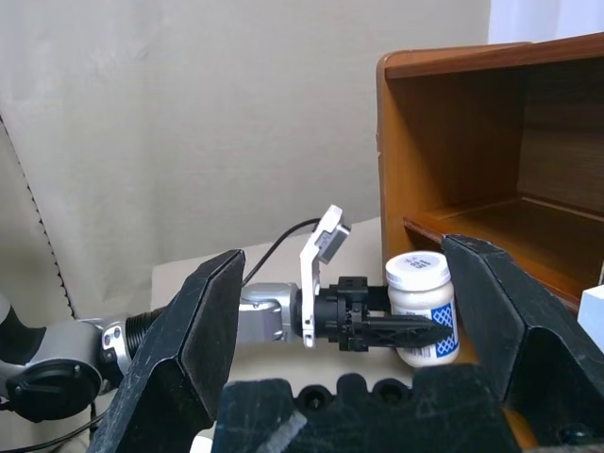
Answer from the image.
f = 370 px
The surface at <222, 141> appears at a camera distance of 73.9 centimeters.
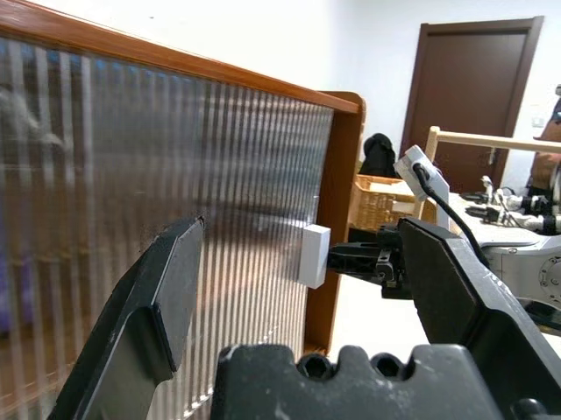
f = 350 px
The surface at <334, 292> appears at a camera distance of 41.3 centimeters.
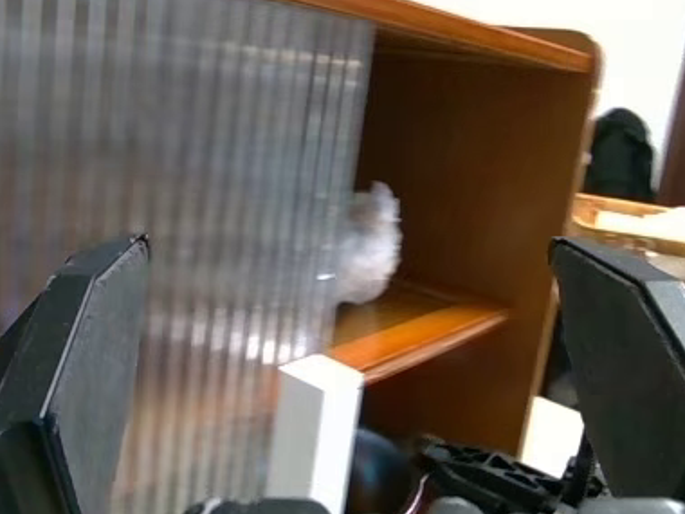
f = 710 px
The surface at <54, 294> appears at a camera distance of 8.4 centimeters.
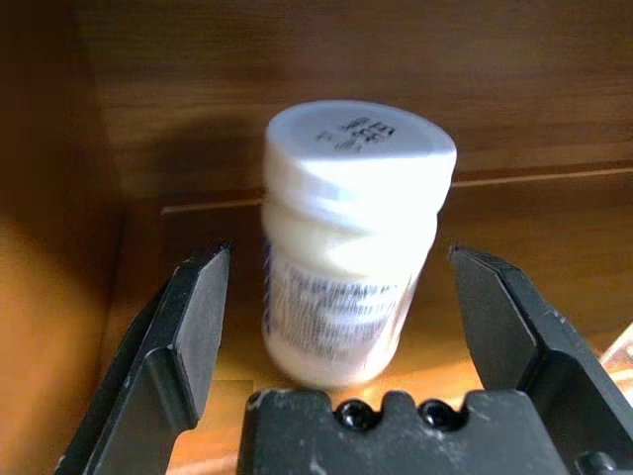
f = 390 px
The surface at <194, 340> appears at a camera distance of 7.8 centimeters.
